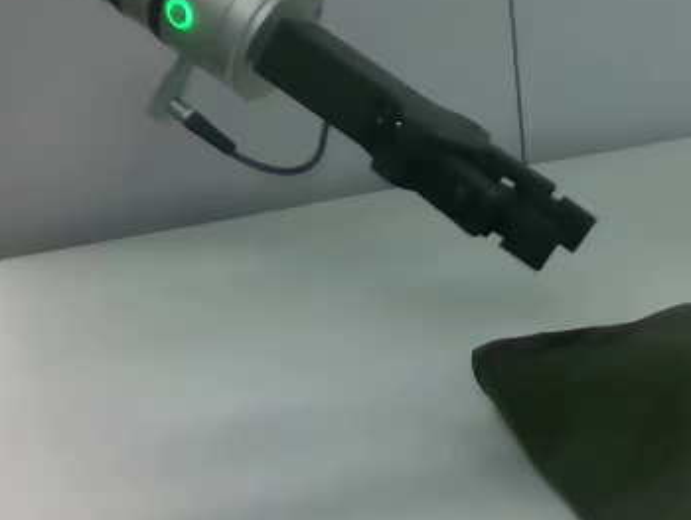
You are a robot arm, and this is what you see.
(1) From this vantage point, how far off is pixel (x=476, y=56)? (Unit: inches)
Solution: 33.1 in
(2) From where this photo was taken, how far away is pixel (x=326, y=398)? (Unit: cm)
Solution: 58.5 cm
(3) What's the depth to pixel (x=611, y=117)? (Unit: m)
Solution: 0.879 m
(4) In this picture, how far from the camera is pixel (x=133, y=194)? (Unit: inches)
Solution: 33.2 in
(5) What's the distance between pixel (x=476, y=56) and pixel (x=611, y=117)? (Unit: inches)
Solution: 4.6 in
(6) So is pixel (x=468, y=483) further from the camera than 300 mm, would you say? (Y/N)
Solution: Y
